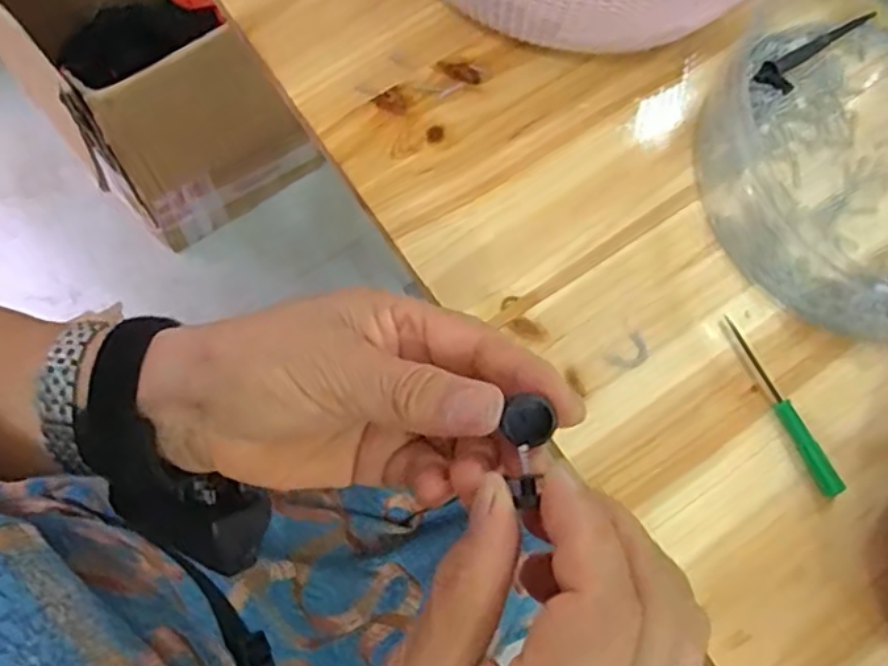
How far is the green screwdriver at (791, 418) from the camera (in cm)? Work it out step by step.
Edges: (724, 319), (836, 496)
True size parallel to the image plane ~ 10.2 cm
Size in the image = sqrt((836 - 724)**2 + (496 - 319)**2) = 209 px
Focal length ~ 740 px
Depth = focal length * true size / size in the image = 740 * 10.2 / 209 = 36.1 cm
